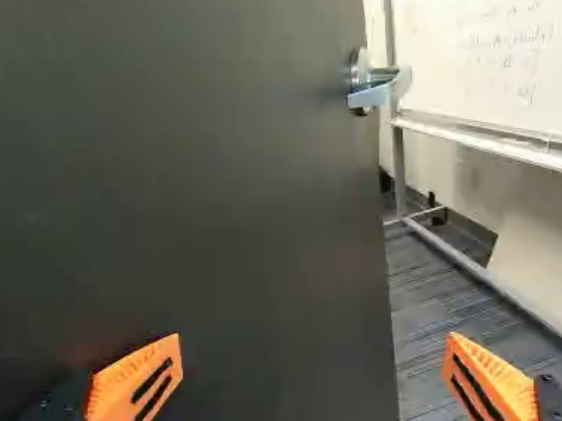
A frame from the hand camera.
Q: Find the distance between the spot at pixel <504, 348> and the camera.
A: about 118 centimetres
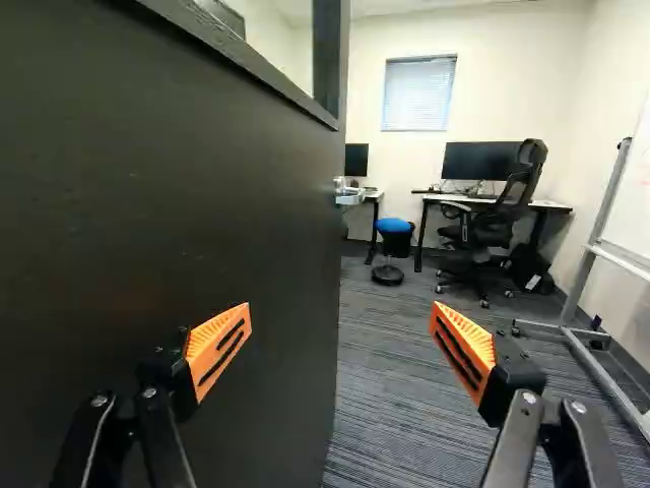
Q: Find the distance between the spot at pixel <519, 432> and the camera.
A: about 9 centimetres
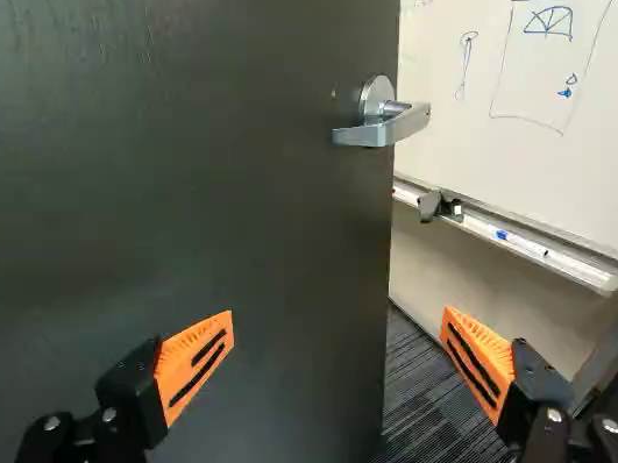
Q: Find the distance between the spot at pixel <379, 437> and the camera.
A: about 87 centimetres
